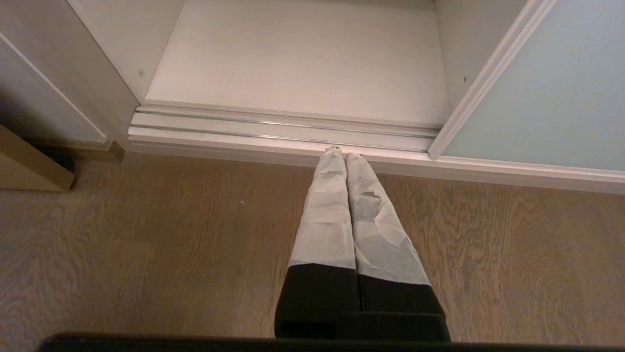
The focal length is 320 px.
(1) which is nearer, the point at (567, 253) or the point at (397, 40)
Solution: point at (567, 253)
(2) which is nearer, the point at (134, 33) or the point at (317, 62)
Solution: point at (134, 33)
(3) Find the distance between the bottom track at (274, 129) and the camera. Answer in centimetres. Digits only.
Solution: 76.3
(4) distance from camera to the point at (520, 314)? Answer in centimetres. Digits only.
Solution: 67.8
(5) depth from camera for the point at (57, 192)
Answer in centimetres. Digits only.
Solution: 74.5
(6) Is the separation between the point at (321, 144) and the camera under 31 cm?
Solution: No
